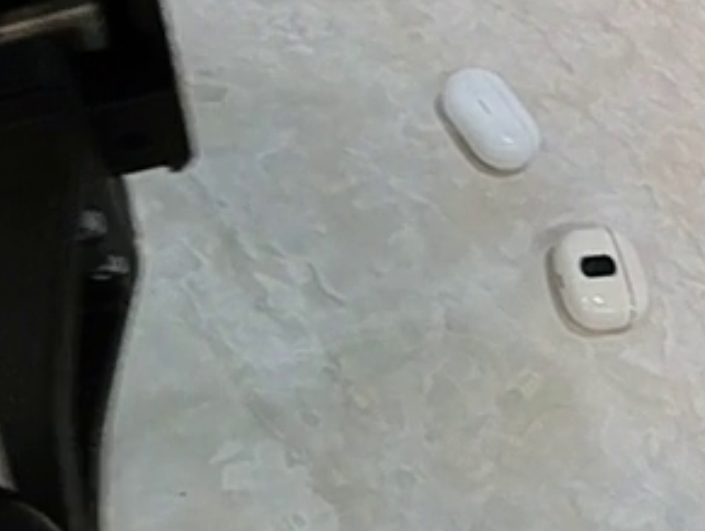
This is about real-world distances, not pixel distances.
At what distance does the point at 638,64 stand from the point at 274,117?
24.0 cm

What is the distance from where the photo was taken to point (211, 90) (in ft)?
1.493

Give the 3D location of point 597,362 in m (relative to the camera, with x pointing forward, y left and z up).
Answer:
(0.389, -0.119, -0.046)

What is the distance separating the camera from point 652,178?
0.455 meters

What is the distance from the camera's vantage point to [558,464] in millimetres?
360

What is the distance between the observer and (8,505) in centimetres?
8.8

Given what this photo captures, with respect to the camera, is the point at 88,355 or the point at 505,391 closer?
the point at 88,355

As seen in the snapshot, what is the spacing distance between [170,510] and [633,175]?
1.009 feet

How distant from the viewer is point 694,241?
0.434 metres

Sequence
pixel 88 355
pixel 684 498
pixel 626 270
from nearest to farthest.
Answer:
1. pixel 88 355
2. pixel 684 498
3. pixel 626 270

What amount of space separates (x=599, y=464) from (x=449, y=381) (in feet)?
0.263

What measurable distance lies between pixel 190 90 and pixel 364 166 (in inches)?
4.29

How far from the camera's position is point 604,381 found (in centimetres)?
38.4

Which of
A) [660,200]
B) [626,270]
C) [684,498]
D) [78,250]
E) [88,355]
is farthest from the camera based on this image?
[660,200]

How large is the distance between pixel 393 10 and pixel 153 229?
214mm

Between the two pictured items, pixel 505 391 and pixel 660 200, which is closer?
pixel 505 391

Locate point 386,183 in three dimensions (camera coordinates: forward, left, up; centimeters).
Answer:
(43.2, -1.8, 4.3)

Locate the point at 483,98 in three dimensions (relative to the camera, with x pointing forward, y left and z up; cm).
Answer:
(44.2, -7.2, 9.1)

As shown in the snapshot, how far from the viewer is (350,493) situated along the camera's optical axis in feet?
1.131

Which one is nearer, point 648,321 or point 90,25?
point 90,25

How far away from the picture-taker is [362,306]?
39.3 cm

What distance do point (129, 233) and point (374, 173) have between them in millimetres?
287

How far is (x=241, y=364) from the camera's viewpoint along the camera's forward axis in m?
0.371
